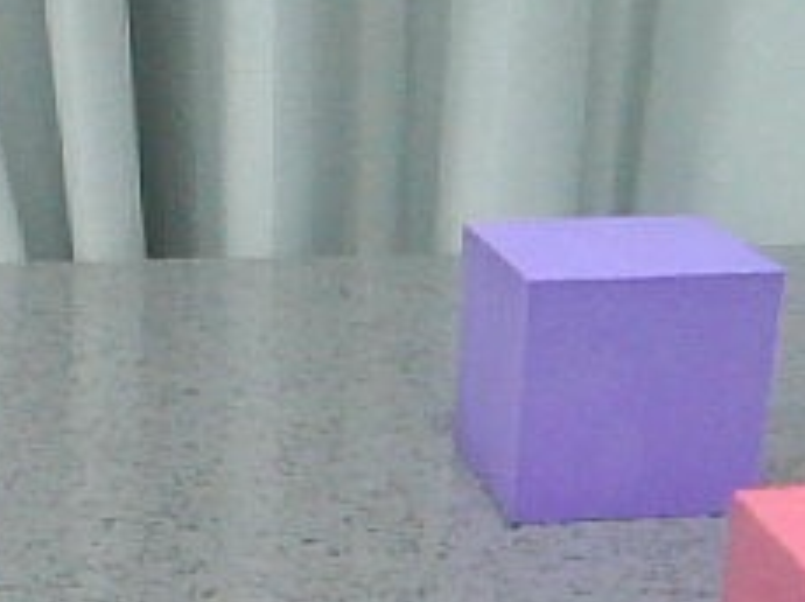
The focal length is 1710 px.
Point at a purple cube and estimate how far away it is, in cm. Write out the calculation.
Position in the image: (621, 334)
Edge pixels: (460, 369), (771, 369)
Span in the image = 771 - 460 = 311 px
Real span: about 7.8 cm
Depth = focal length * real span / span in the image = 1710 * 7.8 / 311 = 42.9 cm
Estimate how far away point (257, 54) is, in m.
0.623
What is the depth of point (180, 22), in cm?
63.4
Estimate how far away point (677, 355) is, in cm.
39.4
